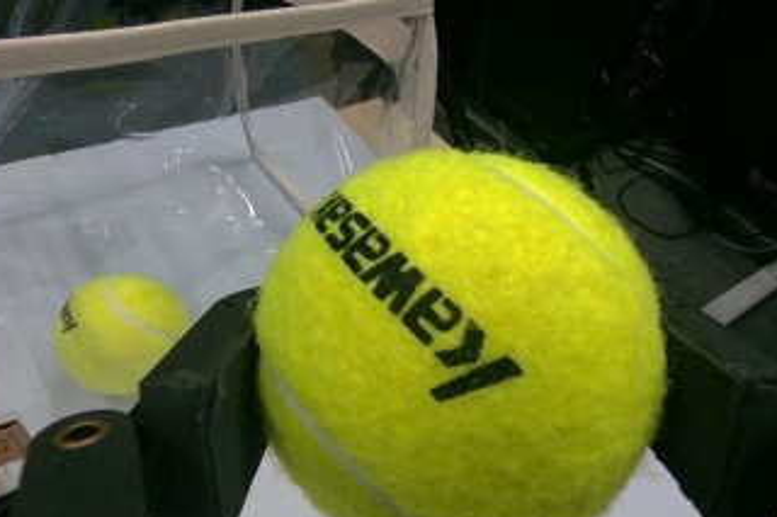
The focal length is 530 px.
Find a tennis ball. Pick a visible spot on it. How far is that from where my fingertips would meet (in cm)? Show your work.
Where the fingertips would meet: at (446, 321), depth ≈ 11.2 cm
Tennis ball: at (464, 379), depth ≈ 6.6 cm
Forward = object depth - fingertip depth = 6.6 - 11.2 = -4.6 cm
Right of the fingertips ≈ -0.1 cm
Down from the fingertips ≈ 0.5 cm
Straight-line distance = √(forward² + right² + down²) = √((-4.6)² + (-0.1)² + 0.5²) = 4.6 cm
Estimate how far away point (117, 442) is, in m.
0.062
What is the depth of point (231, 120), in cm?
48.4
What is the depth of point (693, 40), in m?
1.621
